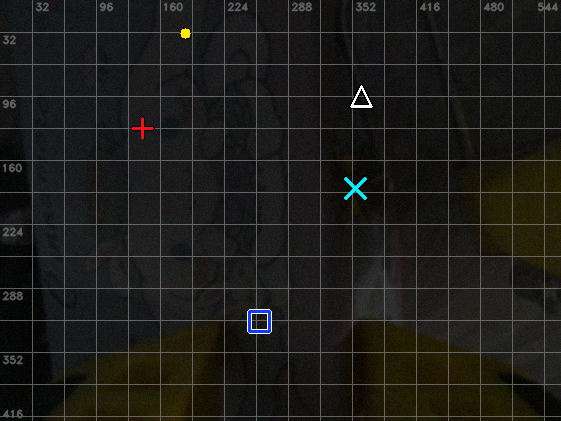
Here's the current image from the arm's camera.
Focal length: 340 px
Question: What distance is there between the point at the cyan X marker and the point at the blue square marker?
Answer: 1.7 inches

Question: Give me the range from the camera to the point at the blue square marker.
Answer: 3.5 inches

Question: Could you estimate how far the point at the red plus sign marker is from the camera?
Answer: 4.1 inches

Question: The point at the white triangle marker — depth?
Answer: 3.8 inches

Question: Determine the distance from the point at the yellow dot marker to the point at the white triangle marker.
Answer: 2.0 inches

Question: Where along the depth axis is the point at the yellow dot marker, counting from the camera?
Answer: 3.7 inches

